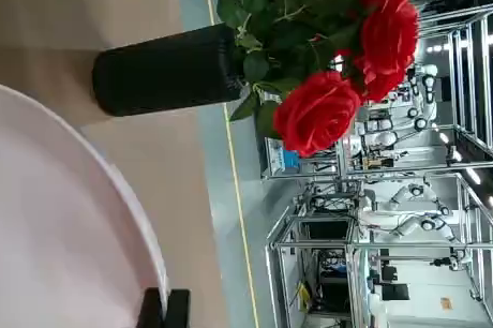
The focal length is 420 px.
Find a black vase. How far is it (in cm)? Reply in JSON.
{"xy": [183, 70], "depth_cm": 49.8}
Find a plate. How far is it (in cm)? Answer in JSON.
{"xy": [2, 244], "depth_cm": 18.8}
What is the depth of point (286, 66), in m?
0.494
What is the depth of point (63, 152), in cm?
15.8
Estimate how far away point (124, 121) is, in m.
0.618
